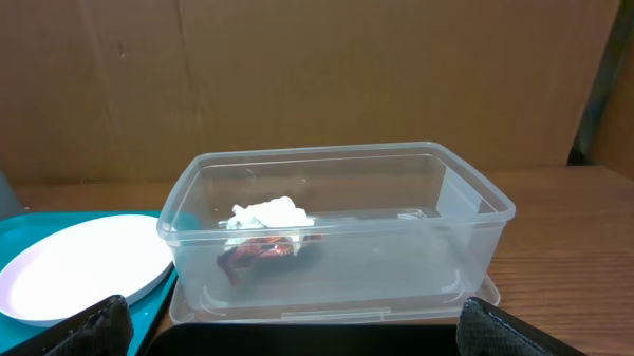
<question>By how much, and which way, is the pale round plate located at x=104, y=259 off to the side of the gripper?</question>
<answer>22.9 cm to the left.</answer>
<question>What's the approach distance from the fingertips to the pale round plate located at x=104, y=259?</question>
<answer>26.4 cm.</answer>
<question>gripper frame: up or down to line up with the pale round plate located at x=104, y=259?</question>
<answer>Down.</answer>
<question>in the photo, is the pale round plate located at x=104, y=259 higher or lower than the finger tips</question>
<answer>Higher.</answer>
